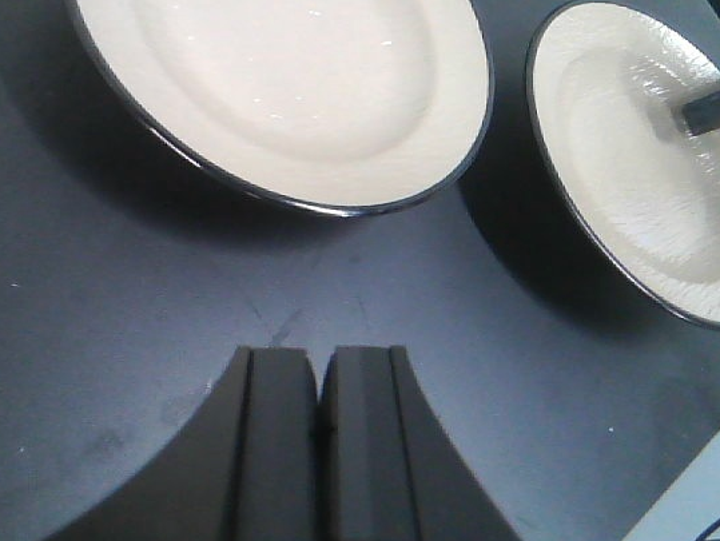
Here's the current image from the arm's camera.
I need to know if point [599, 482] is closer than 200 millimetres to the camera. No.
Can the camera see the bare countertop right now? Yes.
